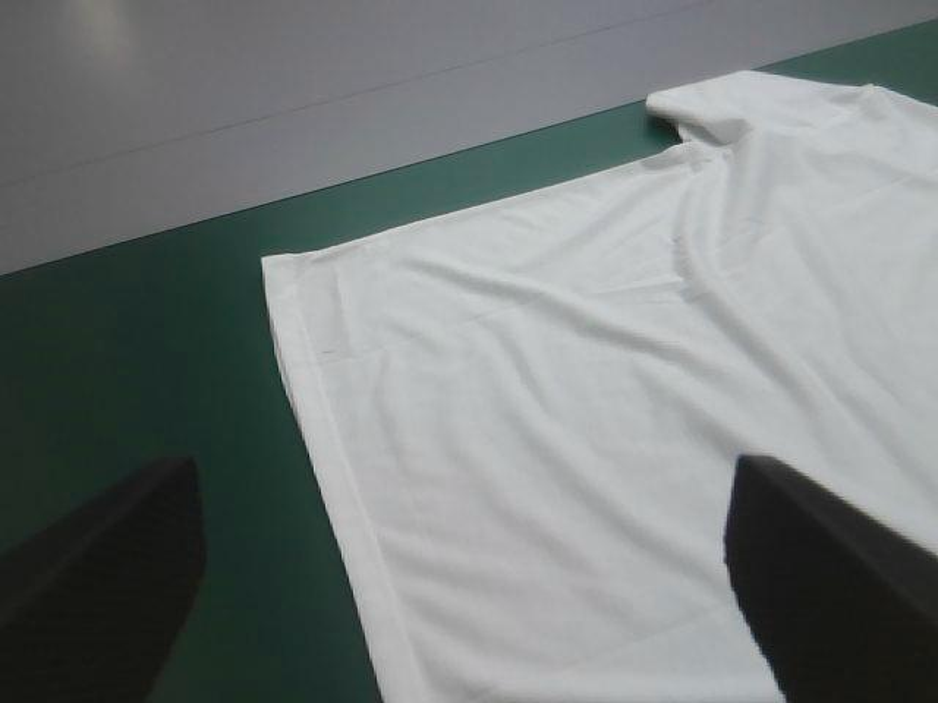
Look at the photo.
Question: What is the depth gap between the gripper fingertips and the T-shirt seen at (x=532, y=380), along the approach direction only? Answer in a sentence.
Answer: The fingertips would draw level with the T-shirt seen at (x=532, y=380) after a forward move of 0.340 m.

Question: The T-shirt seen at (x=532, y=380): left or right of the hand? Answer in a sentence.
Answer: Aligning the TCP with the T-shirt seen at (x=532, y=380) requires a shift to the right.

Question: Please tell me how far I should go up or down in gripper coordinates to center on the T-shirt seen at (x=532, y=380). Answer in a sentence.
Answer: The gripper's vertical error to the T-shirt seen at (x=532, y=380), expressed in its own frame, is 0.142 m down.

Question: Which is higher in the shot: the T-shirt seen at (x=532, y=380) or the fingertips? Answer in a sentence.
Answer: The T-shirt seen at (x=532, y=380) is higher in the shot.

